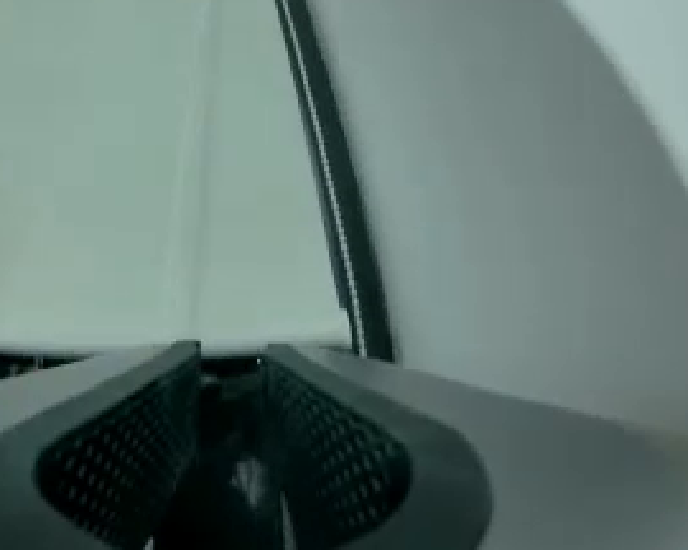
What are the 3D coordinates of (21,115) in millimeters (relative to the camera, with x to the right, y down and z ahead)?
(-330, -147, 282)

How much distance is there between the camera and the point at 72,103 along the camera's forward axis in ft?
0.97

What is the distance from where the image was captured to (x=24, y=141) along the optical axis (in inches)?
10.89

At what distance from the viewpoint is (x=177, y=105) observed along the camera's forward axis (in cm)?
30.9

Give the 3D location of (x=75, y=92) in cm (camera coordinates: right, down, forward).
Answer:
(-27.1, -17.5, 29.7)

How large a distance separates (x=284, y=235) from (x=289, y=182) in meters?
0.05

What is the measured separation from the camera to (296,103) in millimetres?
329

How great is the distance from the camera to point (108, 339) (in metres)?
0.26

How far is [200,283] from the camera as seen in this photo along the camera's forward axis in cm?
27.9

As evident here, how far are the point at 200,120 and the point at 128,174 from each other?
8.3cm

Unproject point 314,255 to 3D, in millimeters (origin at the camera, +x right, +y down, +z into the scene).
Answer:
(-22, -14, 299)

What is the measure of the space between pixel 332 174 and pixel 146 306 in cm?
18.4

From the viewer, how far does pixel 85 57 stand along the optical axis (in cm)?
30.8

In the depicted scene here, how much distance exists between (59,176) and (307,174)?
0.23 metres

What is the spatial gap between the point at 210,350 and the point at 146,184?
14.8cm

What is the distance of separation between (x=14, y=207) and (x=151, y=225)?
142 mm

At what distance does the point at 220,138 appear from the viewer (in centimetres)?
30.8

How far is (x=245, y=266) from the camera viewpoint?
28.8 centimetres
